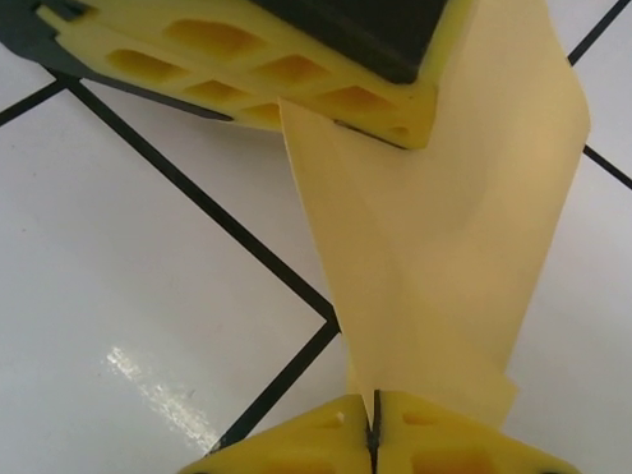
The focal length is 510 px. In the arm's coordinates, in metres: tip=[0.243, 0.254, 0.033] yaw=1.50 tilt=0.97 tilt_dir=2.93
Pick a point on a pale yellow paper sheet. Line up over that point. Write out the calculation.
Pale yellow paper sheet: pixel (433, 237)
Going straight down, the gripper lands at: (352, 438)
Offset right in the picture ≈ 0.020 m
Offset up in the picture ≈ 0.050 m
Picture right, in the arm's axes = (cos(yaw), sin(yaw)) = (cos(1.50), sin(1.50)) = (0.071, 0.997)
Picture up, in the arm's axes = (-sin(yaw), cos(yaw)) = (-0.997, 0.071)
Move = offset right · picture right + offset up · picture up = 0.020 · (0.071, 0.997) + 0.050 · (-0.997, 0.071) = (-0.048, 0.023) m
New position = tip + move = (0.243, 0.254) + (-0.048, 0.023) = (0.195, 0.277) m
Distance to move = √((-0.048)² + 0.023²) = 0.053 m
Lined up to begin with (within 0.02 m)? 0.053 ≥ 0.02, so no
